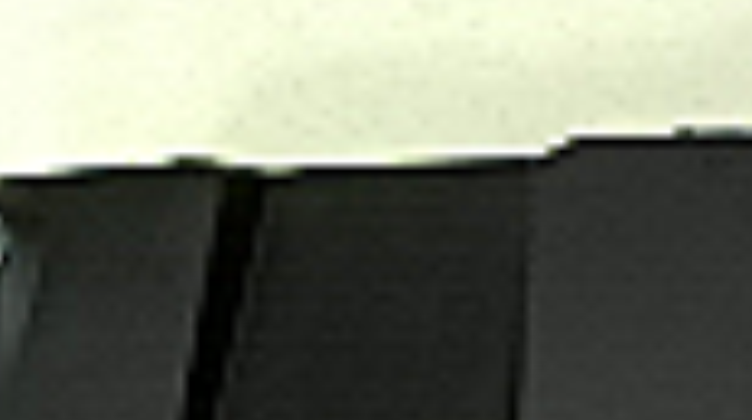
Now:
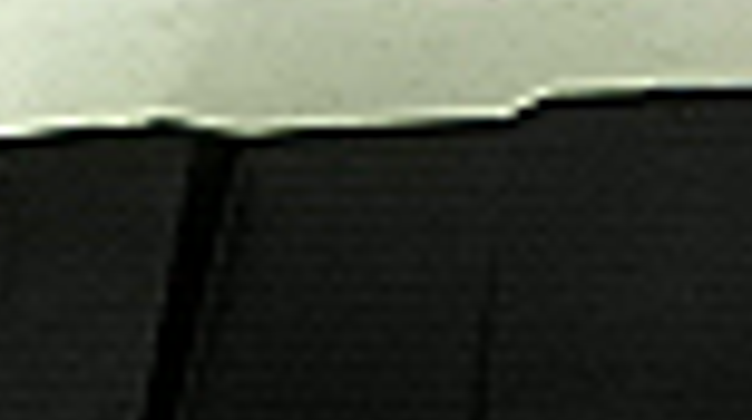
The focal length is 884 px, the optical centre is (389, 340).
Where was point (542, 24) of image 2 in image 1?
[562, 58]
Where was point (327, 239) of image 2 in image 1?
[356, 277]
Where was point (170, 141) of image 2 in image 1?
[198, 180]
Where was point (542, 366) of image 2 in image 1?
[576, 407]
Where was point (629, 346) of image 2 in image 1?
[665, 387]
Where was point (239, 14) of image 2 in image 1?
[260, 49]
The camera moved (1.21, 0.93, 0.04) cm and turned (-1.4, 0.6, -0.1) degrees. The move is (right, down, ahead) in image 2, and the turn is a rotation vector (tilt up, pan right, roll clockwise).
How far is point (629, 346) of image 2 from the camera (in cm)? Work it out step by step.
In image 1: (665, 387)
Lens distortion: small
With the camera's turn undone = (665, 387) rotated by (1.4, -0.6, 0.1) degrees = (655, 366)
Shift in x = 655 - 629 = 26 px
Pixels from centre = 655 - 389 = 266 px
Depth = (focal length · move right - pixels from centre · move ahead) / shift = (884 · 1.21 - 266 · 0.04) / 26 = (1069.64 - 10.64) / 26 = 1059 / 26 = 40.7 cm
